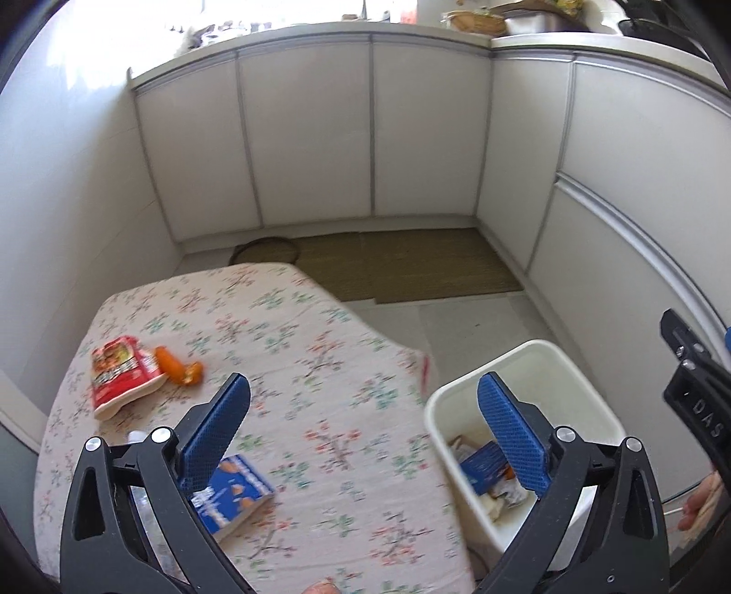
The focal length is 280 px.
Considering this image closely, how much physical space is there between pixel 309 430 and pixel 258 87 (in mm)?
877

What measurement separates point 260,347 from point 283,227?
73.6cm

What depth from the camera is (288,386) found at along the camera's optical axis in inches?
11.85

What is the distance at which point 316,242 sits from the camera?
1.00 metres

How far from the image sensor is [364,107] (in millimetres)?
707

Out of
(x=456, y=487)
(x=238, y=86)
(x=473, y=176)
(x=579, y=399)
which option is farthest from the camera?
(x=473, y=176)

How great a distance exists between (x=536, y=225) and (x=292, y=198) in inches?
30.18

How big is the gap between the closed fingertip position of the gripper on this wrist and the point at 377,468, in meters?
0.16

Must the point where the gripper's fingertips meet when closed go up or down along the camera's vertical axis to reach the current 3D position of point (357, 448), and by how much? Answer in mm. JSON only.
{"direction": "down", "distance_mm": 111}

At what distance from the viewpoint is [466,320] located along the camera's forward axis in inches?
28.19

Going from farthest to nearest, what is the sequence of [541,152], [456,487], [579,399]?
[541,152] → [579,399] → [456,487]

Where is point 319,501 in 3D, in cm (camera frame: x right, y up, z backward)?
(-4.2, -18.5, -20.5)

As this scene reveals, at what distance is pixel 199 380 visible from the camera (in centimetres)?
29.7

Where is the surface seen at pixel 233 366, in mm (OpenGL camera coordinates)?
(-163, -84, -315)

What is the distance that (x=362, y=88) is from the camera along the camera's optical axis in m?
0.66

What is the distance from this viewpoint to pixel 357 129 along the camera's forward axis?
756mm

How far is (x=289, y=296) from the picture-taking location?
0.41m

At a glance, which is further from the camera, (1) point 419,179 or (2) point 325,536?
(1) point 419,179

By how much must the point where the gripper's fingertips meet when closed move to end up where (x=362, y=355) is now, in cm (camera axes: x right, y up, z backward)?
(-0.3, -3.3, -19.9)

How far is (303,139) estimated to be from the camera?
75.4 centimetres

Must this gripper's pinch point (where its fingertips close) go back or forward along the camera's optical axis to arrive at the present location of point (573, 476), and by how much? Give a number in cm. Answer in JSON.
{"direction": "back", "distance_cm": 8.6}

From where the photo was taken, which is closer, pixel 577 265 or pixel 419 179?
pixel 577 265

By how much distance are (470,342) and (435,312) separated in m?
0.13

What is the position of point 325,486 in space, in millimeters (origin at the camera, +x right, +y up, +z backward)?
(-37, -174, -217)

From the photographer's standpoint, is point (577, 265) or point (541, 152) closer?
point (577, 265)

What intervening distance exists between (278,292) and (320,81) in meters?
0.66

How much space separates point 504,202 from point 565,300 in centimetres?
39.0
